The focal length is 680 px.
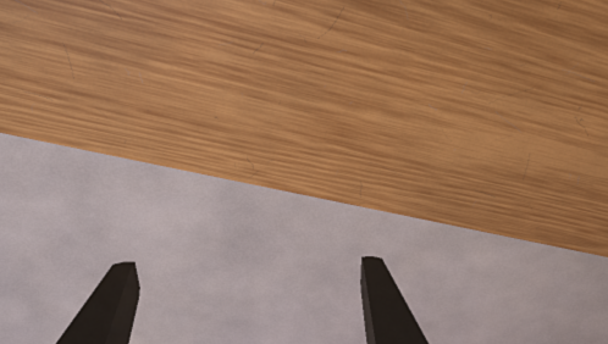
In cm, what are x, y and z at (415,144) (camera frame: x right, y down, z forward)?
(4.3, -1.0, 26.2)

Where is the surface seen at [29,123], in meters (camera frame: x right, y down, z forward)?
(-0.100, -0.017, 0.248)

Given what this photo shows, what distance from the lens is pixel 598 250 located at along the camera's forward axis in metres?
0.307

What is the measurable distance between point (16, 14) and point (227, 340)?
7.50 inches

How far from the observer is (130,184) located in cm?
27.0

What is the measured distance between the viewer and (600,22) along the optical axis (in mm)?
230

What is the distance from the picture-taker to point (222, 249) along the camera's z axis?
29.6cm

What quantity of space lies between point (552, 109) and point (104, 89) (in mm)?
163

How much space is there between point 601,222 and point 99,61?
21.6 centimetres

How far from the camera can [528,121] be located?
0.256 m

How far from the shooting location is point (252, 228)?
289 mm

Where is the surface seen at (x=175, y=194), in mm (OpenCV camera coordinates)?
(-52, 9, 274)

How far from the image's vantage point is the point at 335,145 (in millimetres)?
260

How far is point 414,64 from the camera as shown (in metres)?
0.238

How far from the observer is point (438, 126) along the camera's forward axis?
0.256m
